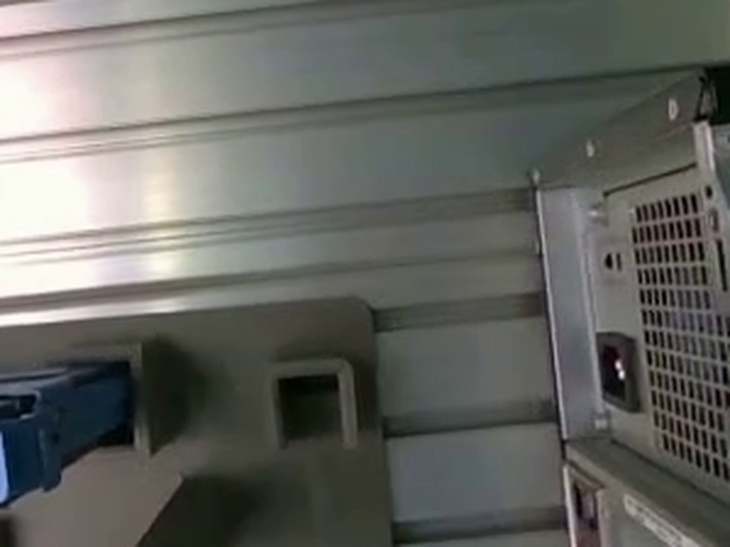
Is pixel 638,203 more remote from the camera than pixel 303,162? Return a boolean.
False
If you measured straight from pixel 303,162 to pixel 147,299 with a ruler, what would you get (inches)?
3.1
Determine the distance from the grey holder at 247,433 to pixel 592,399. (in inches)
4.9
